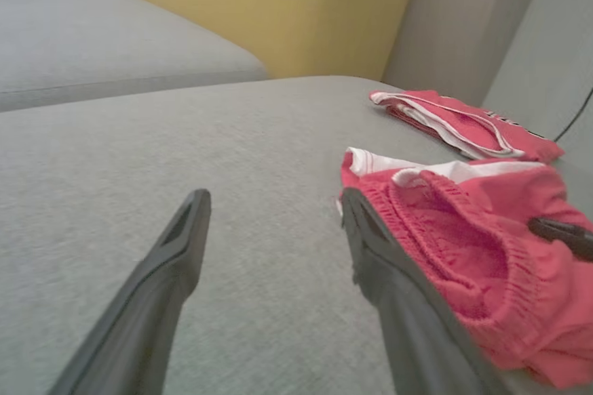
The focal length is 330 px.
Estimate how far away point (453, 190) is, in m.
0.189
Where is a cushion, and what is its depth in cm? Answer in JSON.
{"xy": [7, 207], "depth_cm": 17.6}
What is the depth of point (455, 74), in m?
0.785
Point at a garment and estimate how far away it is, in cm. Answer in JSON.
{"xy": [471, 128], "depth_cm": 35.1}
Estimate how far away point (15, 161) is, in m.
0.214
